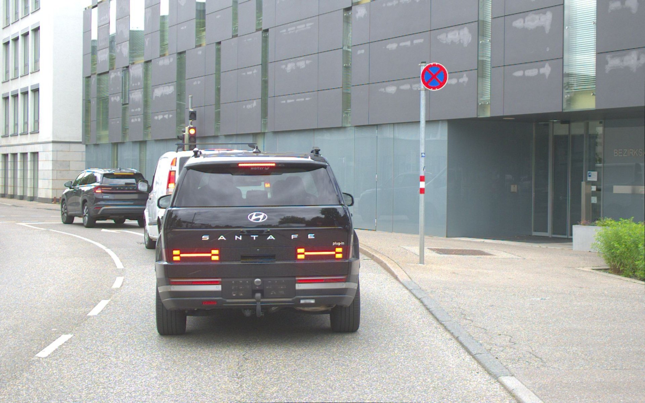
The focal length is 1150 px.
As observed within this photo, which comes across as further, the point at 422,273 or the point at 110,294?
the point at 422,273

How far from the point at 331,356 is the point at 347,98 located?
2237cm

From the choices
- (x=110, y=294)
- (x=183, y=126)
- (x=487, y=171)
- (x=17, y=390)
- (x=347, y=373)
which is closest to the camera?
(x=17, y=390)

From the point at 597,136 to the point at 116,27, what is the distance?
30616 mm

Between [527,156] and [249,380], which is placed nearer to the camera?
[249,380]

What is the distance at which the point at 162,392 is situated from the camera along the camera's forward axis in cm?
814

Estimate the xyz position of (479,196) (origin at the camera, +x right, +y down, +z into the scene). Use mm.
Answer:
(3762, -11, 27255)

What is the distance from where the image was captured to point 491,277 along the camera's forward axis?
1605cm

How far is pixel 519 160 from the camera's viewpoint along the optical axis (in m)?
27.8

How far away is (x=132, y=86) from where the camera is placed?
50.1 m

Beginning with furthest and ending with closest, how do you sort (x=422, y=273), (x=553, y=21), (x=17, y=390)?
(x=553, y=21) → (x=422, y=273) → (x=17, y=390)

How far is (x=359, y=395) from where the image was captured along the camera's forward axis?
26.3 feet

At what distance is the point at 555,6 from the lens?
76.7 feet

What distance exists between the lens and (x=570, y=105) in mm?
23054

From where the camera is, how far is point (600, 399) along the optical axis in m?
7.74

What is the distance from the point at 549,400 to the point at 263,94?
3005 cm

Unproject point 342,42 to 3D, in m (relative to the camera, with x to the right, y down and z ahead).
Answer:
(0.61, -4.27, 31.97)

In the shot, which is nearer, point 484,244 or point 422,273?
point 422,273

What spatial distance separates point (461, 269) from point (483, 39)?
32.6 feet

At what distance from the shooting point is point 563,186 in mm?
27691

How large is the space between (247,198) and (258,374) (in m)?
3.22

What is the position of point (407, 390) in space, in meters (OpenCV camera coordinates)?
(0.62, 1.36, 8.19)

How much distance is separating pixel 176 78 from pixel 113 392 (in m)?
37.3
